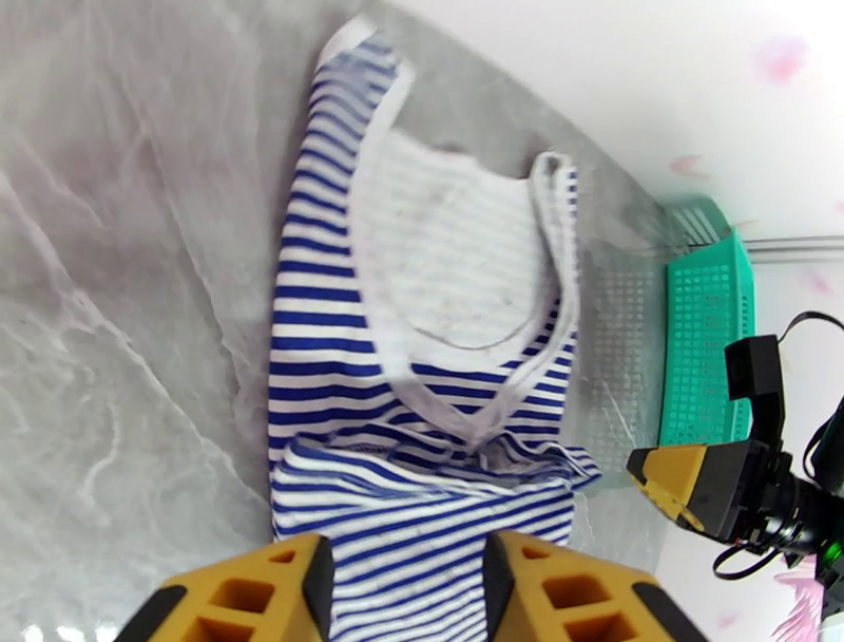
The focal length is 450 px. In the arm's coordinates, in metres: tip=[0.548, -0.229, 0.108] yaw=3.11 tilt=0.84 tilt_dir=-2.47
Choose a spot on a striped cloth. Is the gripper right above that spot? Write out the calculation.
Striped cloth: at (408, 453)
Going straight down, the gripper lands at: (279, 469)
Error right in the image ≈ 0.066 m
Error up in the image ≈ -0.004 m
Image right, in the arm's axes = (cos(yaw), sin(yaw)) = (cos(3.11), sin(3.11)) = (-1.000, 0.032)
Image up, in the arm's axes = (-sin(yaw), cos(yaw)) = (-0.032, -1.000)
Move = error right * image right + error up * image up = 0.066 * (-1.000, 0.032) + (-0.004) * (-0.032, -1.000) = (-0.066, 0.006) m
Goal = tip + move = (0.548, -0.229) + (-0.066, 0.006) = (0.482, -0.223) m
Length of the move = sqrt((-0.066)^2 + 0.006^2) = 0.066 m
Lined up (within 0.02 m)? 0.066 >= 0.02, so no
